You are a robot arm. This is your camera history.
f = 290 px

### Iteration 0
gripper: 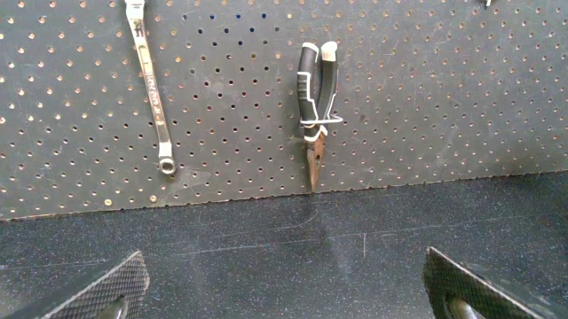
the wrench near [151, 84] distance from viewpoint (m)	0.289
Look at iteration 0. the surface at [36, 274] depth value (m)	0.268

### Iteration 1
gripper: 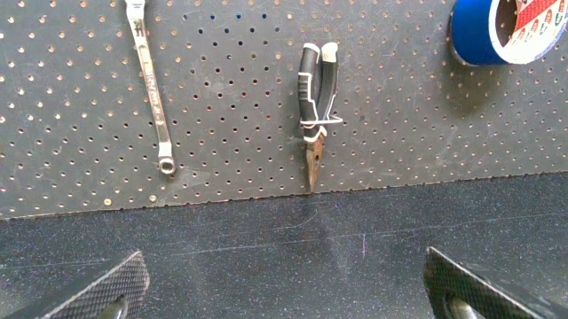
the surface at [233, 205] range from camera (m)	0.354

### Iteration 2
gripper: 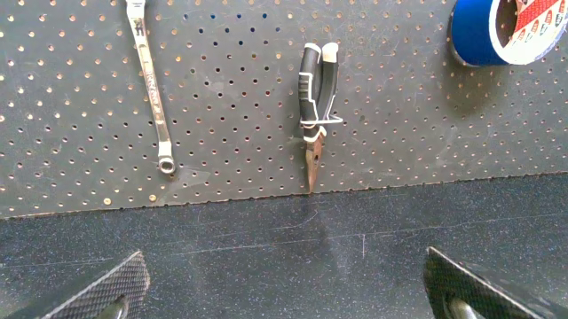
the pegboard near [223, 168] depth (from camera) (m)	0.344
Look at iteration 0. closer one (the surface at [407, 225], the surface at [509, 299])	surface at [509, 299]
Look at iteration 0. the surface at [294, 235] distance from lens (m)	0.311

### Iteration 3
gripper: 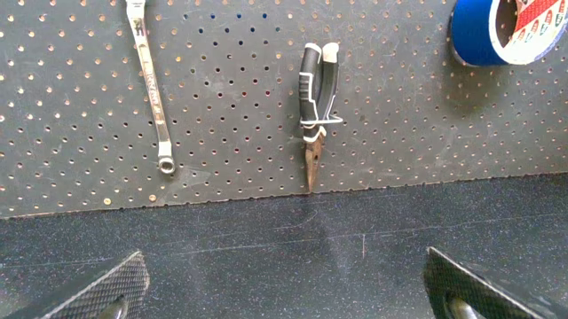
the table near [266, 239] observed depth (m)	0.305
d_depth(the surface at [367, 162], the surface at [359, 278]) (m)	0.102

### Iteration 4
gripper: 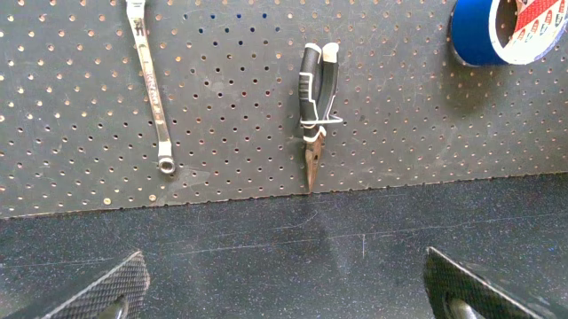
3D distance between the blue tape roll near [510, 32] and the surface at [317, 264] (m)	0.339
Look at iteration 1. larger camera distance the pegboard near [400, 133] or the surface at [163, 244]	pegboard near [400, 133]
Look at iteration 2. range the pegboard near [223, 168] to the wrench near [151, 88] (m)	0.116
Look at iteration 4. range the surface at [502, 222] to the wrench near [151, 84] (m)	0.412
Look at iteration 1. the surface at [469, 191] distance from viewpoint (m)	0.375
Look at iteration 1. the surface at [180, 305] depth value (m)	0.242
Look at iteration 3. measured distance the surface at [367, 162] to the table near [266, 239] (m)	0.162
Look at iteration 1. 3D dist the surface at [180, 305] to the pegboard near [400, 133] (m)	0.306
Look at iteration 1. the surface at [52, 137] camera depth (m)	0.304
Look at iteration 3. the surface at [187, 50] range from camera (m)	0.291
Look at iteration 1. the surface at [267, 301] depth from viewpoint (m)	0.245
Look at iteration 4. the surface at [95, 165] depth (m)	0.321
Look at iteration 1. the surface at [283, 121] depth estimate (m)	0.332
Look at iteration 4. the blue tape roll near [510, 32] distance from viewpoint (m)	0.326
